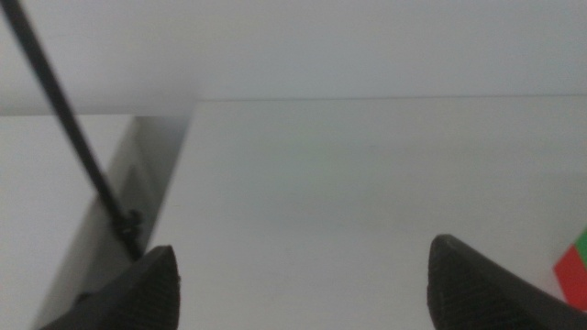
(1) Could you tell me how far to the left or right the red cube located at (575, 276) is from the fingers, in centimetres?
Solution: Probably 28.4 centimetres to the right.
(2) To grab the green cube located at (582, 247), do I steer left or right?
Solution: Right, no doubt.
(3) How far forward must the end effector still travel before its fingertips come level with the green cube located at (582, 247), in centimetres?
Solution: Around 26.0 centimetres forward.
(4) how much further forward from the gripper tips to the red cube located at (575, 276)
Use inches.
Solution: 10.1 inches ahead.
